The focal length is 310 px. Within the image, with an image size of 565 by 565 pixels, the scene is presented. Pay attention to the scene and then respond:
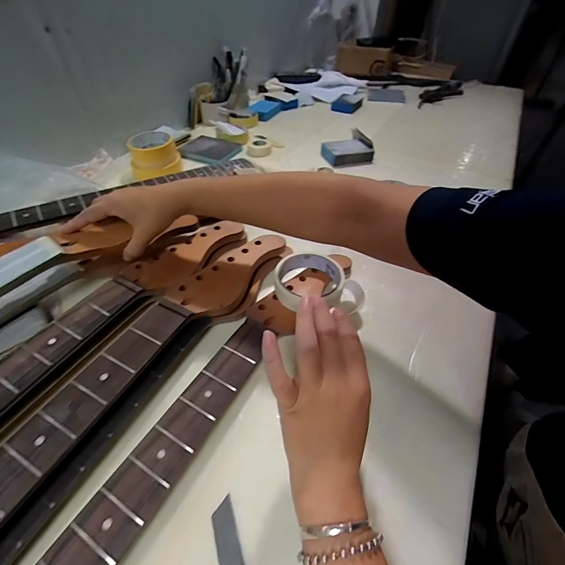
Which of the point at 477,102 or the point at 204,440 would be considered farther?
the point at 477,102

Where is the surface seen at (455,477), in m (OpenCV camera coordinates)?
(0.154, 0.174, 0.278)

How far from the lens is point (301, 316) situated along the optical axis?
25.0 cm

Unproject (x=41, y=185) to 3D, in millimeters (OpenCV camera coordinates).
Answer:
(-386, -155, 498)

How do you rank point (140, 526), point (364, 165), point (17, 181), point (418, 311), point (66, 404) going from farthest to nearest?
point (364, 165) > point (17, 181) > point (418, 311) > point (66, 404) > point (140, 526)

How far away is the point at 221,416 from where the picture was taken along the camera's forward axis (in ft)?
0.94

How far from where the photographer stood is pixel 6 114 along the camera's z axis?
23.01 inches

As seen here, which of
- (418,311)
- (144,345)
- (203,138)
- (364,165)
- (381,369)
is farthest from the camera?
(203,138)

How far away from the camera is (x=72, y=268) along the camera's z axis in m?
0.40

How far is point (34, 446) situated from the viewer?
0.786 ft

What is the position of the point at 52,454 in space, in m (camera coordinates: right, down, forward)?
(-0.175, 0.131, 0.237)

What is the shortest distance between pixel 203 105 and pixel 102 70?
24.4 centimetres

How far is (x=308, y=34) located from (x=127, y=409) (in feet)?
4.02

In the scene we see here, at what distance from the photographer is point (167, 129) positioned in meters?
0.77

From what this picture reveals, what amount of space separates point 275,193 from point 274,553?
1.027 feet

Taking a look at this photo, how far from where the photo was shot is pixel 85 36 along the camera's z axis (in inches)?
22.56

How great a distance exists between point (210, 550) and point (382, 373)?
0.734 ft

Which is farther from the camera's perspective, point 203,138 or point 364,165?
point 203,138

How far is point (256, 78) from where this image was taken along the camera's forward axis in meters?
1.07

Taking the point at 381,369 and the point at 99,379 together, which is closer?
the point at 99,379

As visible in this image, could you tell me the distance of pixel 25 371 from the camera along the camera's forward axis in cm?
28.3

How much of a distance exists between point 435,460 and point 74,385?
0.33m

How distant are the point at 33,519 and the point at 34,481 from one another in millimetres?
33
